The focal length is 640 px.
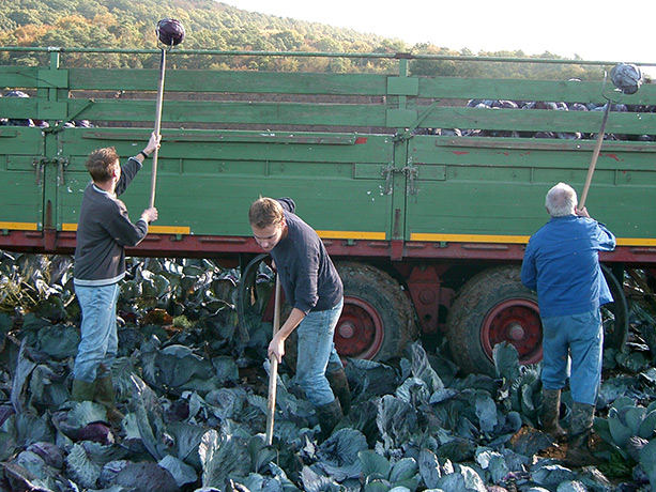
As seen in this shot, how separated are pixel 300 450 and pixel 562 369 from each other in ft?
6.12

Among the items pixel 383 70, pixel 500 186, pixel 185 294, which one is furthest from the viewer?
pixel 383 70

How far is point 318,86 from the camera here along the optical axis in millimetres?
5429

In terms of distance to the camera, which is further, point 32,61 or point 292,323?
point 32,61

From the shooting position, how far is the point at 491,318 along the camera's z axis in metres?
5.49

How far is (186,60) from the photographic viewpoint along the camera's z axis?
2468 centimetres

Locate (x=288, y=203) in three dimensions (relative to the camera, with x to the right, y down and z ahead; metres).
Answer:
(-0.26, -0.28, 4.23)

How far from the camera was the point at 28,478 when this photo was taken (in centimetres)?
328

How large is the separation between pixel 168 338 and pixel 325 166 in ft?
7.93

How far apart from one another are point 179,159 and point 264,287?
143 cm

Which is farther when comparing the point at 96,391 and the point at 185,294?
the point at 185,294

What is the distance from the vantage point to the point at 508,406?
4691mm

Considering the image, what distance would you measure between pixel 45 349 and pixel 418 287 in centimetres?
328

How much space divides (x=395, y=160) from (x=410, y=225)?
21.5 inches

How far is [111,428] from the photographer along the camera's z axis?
4141mm

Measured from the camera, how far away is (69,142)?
532 centimetres

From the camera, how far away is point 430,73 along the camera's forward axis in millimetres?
24834

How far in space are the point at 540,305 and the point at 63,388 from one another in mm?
3317

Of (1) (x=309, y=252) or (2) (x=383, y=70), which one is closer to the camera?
(1) (x=309, y=252)

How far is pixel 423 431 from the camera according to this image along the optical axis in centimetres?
421

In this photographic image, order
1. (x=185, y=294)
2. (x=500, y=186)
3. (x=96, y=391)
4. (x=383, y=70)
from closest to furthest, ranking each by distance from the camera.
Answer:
(x=96, y=391)
(x=500, y=186)
(x=185, y=294)
(x=383, y=70)

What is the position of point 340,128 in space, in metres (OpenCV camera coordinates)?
(0.11, -1.01, 5.54)

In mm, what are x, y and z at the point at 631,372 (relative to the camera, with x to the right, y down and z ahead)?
(2691, 1123, 5758)
